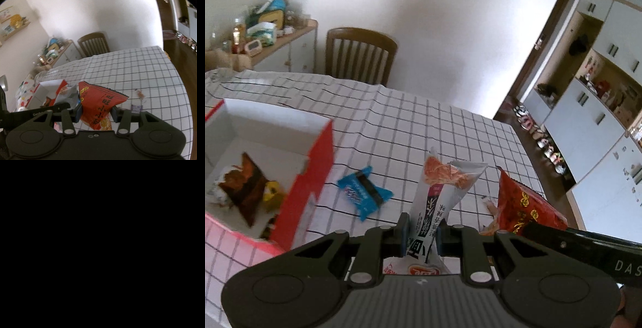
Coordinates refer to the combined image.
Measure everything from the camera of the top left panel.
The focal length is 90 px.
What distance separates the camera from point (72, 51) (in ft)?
4.06

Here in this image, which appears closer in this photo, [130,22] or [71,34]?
[130,22]

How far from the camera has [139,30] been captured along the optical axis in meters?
0.93

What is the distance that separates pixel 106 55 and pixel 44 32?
1.21 m

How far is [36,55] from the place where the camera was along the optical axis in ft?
3.00

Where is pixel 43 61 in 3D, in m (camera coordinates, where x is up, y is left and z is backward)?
(0.251, 0.606, -0.896)

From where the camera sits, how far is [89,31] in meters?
1.11

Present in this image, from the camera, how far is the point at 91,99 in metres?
0.12

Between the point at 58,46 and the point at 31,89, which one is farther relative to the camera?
the point at 58,46

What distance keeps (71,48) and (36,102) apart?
0.97 metres

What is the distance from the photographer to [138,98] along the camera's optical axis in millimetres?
318

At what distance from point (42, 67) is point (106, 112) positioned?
0.99 metres

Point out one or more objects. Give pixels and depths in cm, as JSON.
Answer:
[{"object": "red packet", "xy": [98, 102], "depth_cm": 11.4}]

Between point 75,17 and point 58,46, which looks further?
point 58,46

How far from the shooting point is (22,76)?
83.6 centimetres

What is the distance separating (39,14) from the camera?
901mm

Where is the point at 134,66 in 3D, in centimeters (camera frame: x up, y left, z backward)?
(8.8, -19.2, -43.8)

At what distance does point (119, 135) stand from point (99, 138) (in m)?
0.01
